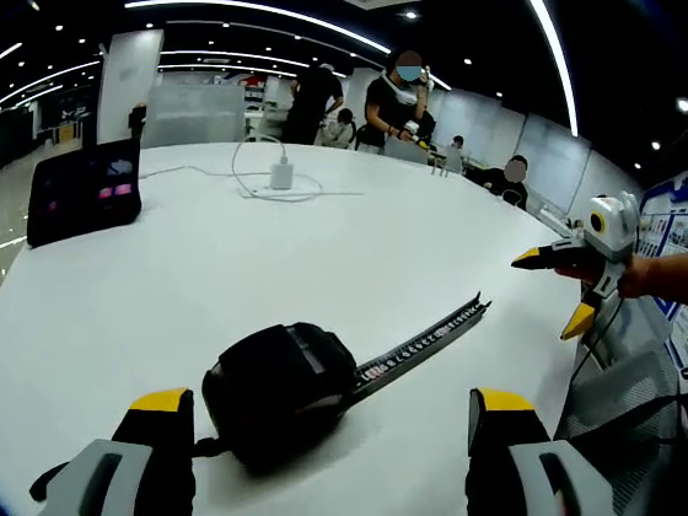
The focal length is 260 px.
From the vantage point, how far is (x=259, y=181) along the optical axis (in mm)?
545

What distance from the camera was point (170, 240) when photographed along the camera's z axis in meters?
0.289

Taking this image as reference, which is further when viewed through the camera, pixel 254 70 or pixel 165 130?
pixel 254 70

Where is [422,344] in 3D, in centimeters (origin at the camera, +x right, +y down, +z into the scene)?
(7.6, 8.3, 23.4)

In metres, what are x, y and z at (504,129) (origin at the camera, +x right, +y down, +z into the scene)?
(3.538, -2.888, 4.428)

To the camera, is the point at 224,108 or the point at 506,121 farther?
the point at 506,121

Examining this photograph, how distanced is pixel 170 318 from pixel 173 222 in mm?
196

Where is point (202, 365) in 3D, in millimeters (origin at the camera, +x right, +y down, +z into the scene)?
(-110, 82, 167)

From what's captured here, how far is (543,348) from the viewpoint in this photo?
0.276 m

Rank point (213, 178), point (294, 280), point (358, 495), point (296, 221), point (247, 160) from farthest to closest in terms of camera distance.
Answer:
point (247, 160)
point (213, 178)
point (296, 221)
point (294, 280)
point (358, 495)

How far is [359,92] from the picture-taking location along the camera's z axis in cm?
544.6

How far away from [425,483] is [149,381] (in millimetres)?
217

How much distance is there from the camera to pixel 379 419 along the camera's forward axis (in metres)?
0.167

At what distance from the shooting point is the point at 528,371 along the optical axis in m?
0.235

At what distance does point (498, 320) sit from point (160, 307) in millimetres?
410

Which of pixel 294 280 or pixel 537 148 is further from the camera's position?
pixel 537 148

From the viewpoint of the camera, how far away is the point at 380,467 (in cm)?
13.3

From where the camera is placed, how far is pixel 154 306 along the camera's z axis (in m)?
0.198

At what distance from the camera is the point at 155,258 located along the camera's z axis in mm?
253

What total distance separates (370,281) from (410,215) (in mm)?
313

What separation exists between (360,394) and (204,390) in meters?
0.118

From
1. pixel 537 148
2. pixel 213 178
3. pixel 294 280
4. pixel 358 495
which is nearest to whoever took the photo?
pixel 358 495

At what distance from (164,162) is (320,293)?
637mm
